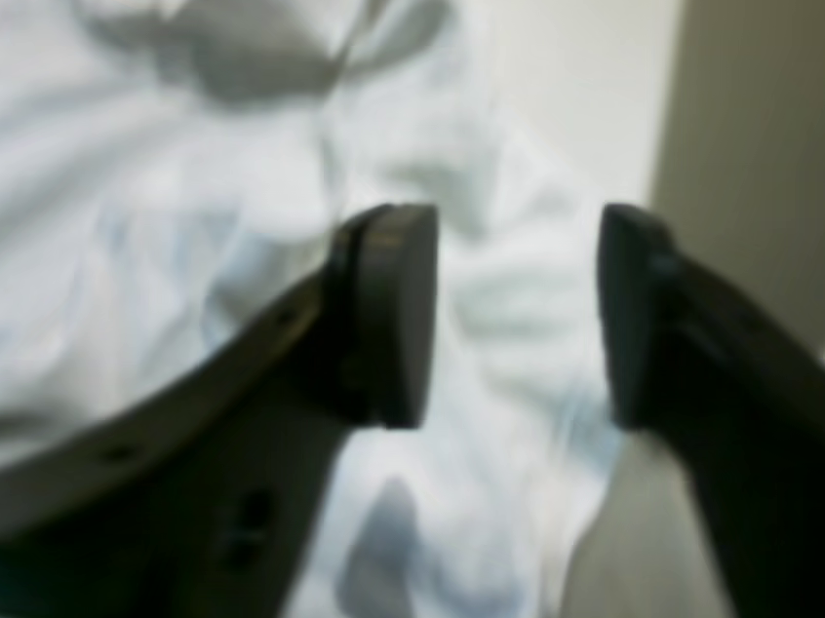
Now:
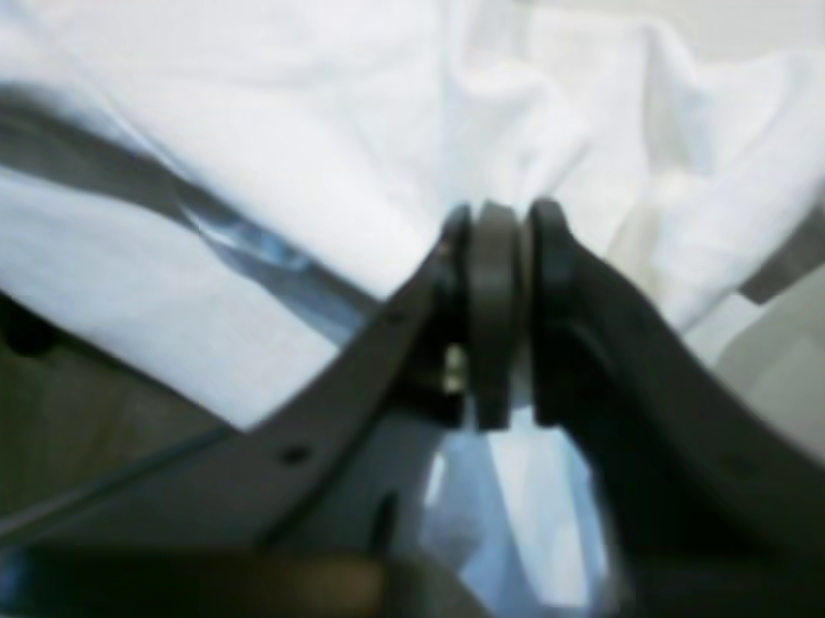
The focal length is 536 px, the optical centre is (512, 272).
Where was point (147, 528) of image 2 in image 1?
on the gripper
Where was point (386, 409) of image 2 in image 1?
on the gripper
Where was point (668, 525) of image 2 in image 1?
on the gripper
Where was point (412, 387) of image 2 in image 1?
on the gripper
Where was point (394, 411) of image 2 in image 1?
on the gripper
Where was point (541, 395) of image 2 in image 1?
on the gripper
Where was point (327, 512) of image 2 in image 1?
on the gripper
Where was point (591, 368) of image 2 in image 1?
on the gripper
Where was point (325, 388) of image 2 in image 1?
on the gripper
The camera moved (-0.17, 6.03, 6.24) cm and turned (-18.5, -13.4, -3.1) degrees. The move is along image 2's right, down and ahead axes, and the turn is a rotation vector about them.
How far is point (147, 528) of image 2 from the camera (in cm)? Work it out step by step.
Match in image 1: it moves with the camera, so can't triangulate
Estimated depth ~ 4.9 cm
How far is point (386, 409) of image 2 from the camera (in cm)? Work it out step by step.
Match in image 1: it moves with the camera, so can't triangulate
Estimated depth ~ 6.6 cm
